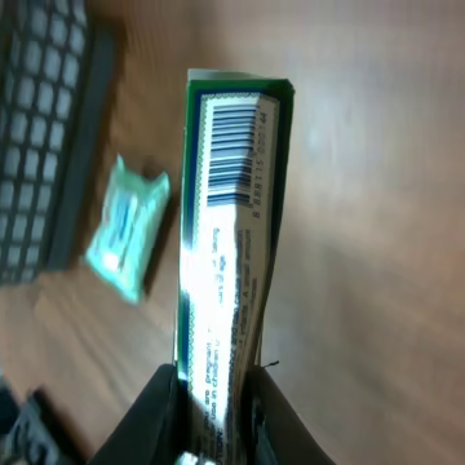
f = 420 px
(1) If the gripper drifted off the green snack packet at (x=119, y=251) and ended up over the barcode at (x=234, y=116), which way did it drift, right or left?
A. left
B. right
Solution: B. right
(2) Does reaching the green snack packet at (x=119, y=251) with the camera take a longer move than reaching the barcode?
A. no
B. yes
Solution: B. yes
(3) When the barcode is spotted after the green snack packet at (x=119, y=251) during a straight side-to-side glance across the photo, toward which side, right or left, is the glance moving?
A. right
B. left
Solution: A. right
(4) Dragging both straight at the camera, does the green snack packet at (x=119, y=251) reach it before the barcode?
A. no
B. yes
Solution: A. no
